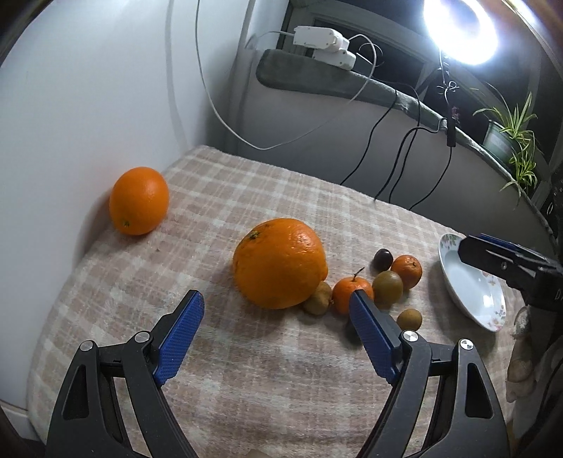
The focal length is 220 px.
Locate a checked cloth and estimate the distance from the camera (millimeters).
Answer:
(246, 352), 138 millimeters

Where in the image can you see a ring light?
(459, 31)

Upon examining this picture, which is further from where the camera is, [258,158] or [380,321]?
[258,158]

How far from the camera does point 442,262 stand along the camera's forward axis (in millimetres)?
212

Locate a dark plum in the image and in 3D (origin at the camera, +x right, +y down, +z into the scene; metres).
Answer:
(383, 259), at (0.117, 0.028, 0.219)

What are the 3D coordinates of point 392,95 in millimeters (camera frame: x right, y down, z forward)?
(234, -280, 327)

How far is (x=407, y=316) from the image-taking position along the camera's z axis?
0.17 m

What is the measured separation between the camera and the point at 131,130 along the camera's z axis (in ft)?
0.59

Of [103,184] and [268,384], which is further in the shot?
[103,184]

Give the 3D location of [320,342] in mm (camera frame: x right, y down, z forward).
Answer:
(34, 86, 155)

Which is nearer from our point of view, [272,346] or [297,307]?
[272,346]

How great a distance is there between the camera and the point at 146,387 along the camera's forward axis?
44mm

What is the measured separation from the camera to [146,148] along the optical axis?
8.66 inches

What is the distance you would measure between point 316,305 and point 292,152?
388 millimetres

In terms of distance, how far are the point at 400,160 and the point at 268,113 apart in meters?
0.32

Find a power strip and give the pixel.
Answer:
[324,44]

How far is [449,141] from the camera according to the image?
33.4cm

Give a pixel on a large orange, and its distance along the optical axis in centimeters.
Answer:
[279,262], 13.9 centimeters

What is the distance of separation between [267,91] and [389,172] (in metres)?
0.33

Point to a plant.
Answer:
[516, 137]

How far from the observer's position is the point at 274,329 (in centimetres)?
15.7

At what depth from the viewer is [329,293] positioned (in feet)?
0.56

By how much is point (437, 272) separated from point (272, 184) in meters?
0.28
